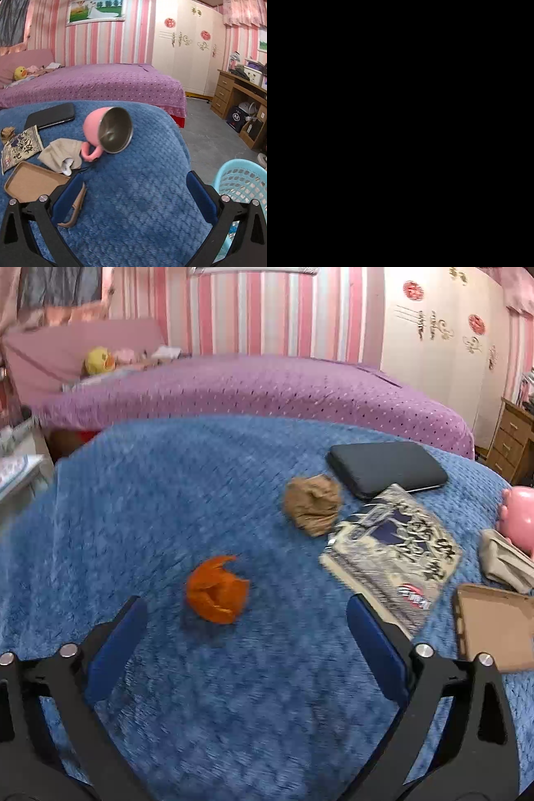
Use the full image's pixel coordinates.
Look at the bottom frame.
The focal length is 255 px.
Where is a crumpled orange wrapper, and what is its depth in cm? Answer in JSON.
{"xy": [217, 592], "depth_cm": 13.0}
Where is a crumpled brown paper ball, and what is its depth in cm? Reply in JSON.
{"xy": [312, 504], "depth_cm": 17.8}
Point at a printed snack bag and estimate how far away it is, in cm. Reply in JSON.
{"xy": [393, 551], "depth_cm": 16.1}
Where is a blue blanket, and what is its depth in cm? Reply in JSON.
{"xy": [164, 497], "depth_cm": 21.4}
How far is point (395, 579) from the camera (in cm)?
14.6
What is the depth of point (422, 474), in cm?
23.2
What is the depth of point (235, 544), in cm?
17.9
